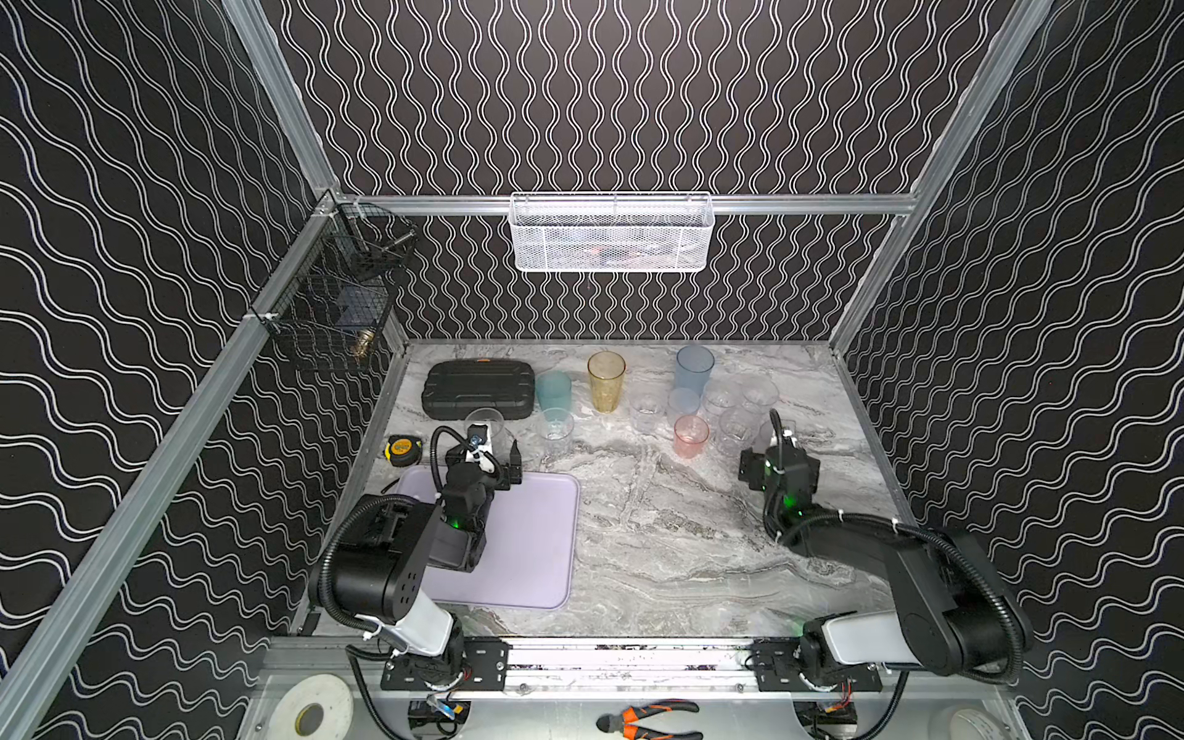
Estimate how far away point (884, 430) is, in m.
1.08
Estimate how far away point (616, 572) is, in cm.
85.9
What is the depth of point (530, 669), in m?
0.77
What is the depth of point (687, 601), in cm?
82.6
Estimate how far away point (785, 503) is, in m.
0.72
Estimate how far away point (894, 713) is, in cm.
69.8
